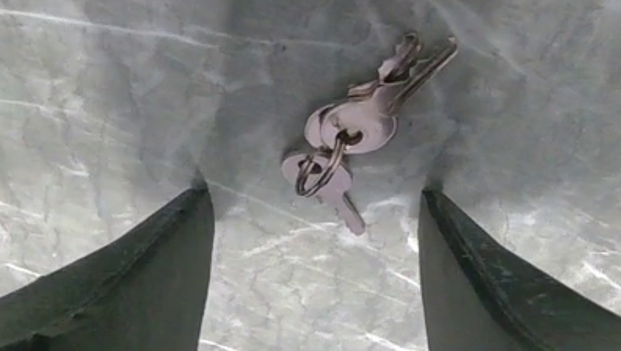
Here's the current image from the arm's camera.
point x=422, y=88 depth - 12.3 cm
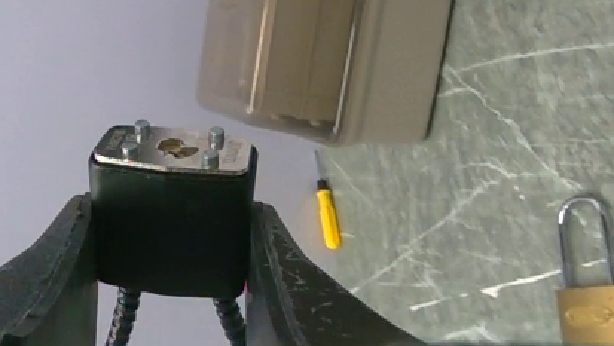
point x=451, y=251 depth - 67.0 cm
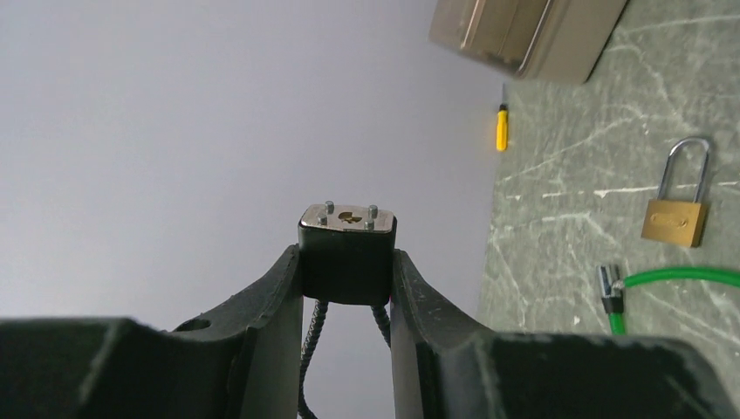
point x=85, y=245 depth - 64.0 cm
